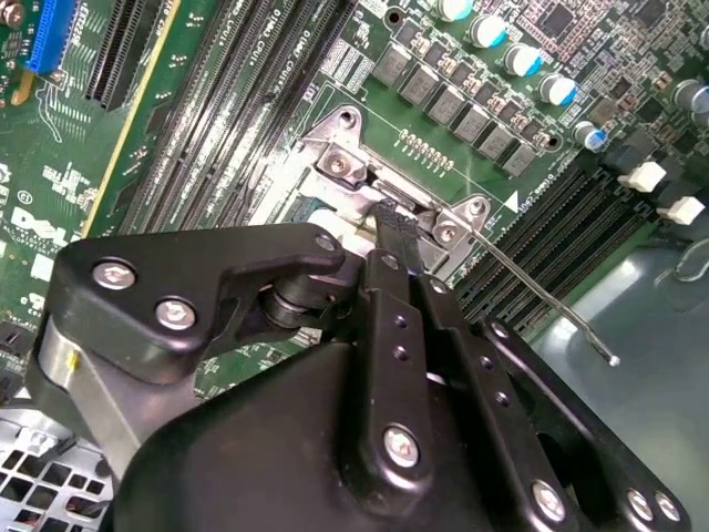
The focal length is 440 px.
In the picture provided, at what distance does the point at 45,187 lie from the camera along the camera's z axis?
0.16 metres

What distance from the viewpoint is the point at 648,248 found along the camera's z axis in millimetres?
167

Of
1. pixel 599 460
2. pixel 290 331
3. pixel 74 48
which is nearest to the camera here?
pixel 599 460

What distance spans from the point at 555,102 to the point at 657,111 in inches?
1.52

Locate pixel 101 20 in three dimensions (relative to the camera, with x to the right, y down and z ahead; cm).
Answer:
(-7.4, -7.2, 12.8)

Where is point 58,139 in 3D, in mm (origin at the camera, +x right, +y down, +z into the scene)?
(-99, -42, 147)

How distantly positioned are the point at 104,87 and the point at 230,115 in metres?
0.04

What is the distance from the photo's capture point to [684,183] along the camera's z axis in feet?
0.47

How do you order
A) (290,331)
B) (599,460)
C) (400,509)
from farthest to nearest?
(290,331), (599,460), (400,509)

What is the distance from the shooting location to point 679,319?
5.71 inches

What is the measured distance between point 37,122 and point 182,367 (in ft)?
0.41

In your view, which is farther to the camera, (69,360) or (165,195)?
(165,195)

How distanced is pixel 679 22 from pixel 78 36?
0.18 m

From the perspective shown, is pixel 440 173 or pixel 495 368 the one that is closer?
pixel 495 368

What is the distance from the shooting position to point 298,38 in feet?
0.42

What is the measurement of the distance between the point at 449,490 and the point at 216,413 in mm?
37

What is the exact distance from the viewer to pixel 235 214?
0.520ft

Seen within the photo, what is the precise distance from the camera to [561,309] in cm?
17.9

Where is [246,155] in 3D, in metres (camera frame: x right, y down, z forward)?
(-0.036, -0.036, 0.148)

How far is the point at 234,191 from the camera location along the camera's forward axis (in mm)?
154

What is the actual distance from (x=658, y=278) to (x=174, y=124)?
178mm

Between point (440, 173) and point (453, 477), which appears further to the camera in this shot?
point (440, 173)

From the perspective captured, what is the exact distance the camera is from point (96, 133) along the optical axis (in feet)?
0.48
